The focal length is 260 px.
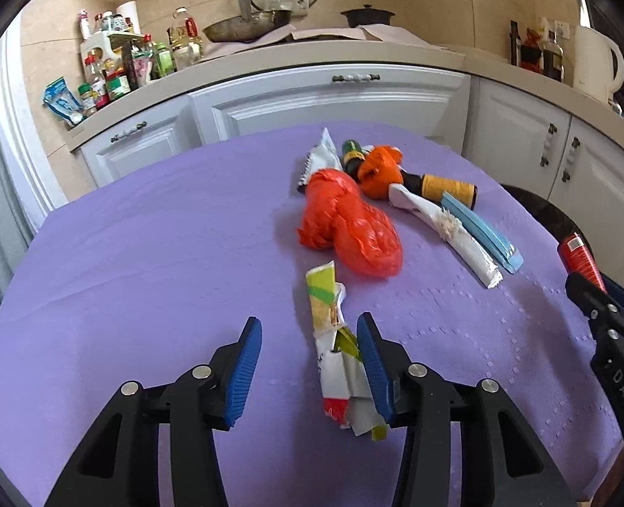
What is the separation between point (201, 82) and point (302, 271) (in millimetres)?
577

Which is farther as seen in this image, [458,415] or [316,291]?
[316,291]

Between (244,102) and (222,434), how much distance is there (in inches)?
23.96

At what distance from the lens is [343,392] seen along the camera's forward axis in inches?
3.79

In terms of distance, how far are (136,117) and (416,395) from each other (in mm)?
745

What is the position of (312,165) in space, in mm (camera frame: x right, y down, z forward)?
(1, -87, 239)

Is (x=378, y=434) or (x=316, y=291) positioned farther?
(x=316, y=291)

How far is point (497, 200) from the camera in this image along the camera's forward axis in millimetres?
204

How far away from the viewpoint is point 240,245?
0.194 m

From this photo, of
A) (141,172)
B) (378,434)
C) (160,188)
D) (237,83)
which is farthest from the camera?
(237,83)

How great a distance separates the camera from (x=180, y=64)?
530 mm

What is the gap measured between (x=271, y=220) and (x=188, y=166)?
23.2cm

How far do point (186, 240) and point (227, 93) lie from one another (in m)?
0.448

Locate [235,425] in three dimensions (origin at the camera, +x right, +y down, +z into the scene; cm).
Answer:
(-3.7, 8.3, 9.8)

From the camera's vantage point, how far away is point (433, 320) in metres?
0.130

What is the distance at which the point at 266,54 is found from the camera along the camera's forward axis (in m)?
0.453

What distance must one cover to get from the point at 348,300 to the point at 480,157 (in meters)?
0.800

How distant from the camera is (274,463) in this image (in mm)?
84

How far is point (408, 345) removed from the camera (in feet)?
0.398

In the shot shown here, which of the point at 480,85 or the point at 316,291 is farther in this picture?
the point at 480,85

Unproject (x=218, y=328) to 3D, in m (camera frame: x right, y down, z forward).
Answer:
(-0.056, 0.045, 0.141)

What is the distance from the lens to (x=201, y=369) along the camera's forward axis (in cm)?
7.4

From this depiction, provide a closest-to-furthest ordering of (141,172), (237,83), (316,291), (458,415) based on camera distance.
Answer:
(458,415)
(316,291)
(141,172)
(237,83)
